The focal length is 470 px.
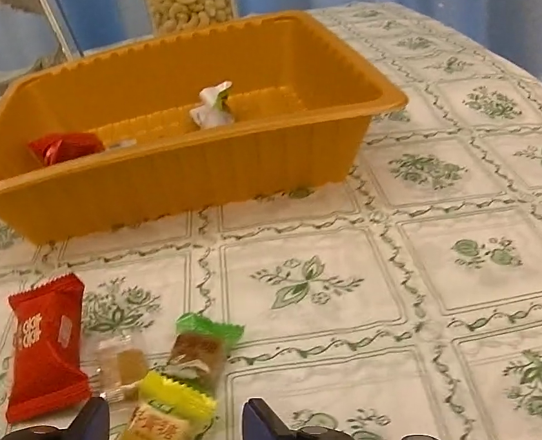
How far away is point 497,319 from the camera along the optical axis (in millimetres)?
205

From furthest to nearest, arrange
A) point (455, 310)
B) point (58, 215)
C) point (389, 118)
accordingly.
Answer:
1. point (389, 118)
2. point (58, 215)
3. point (455, 310)

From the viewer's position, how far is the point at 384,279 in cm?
23.4

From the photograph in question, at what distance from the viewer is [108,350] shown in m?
0.212

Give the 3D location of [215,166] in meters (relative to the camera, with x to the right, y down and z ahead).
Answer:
(-0.030, -0.030, 0.270)

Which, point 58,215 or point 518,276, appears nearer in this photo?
point 518,276

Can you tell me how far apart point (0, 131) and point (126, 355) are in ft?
0.730

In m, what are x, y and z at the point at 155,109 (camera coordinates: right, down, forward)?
(-0.100, -0.101, 0.418)

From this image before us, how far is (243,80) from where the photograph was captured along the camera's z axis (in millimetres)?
423

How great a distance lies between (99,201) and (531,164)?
29.2 cm

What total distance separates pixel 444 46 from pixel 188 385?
1.589 feet

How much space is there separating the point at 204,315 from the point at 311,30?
0.252 meters

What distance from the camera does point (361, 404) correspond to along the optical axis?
0.178 metres

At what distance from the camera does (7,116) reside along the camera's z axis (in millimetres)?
333

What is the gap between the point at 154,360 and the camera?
0.205 meters

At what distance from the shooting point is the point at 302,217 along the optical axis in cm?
28.2

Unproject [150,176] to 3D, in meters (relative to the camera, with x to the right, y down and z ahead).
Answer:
(-0.066, -0.025, 0.262)

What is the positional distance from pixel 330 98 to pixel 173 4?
227mm

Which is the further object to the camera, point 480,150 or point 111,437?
point 480,150

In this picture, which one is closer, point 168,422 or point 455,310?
point 168,422

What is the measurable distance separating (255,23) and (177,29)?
0.385 ft

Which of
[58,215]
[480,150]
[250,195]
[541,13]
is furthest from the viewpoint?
[541,13]

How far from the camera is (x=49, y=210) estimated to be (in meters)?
0.264
